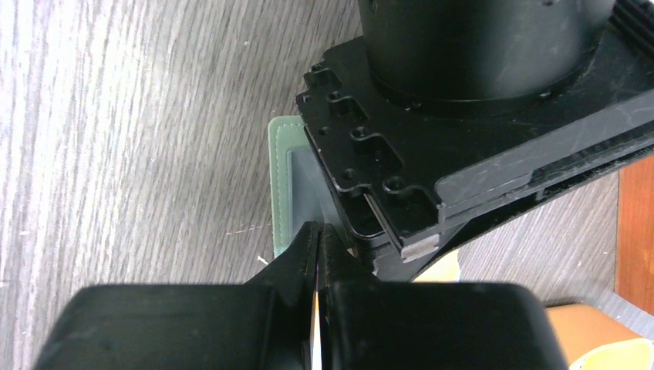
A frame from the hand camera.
Say the depth of the spot at 133,145. [mm] Format: JSON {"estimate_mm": 121}
What depth does the camera see the spot at 443,82 at? [mm] Format: JSON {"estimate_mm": 73}
i need the depth for the spot at 566,125
[mm] Format: JSON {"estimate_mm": 70}
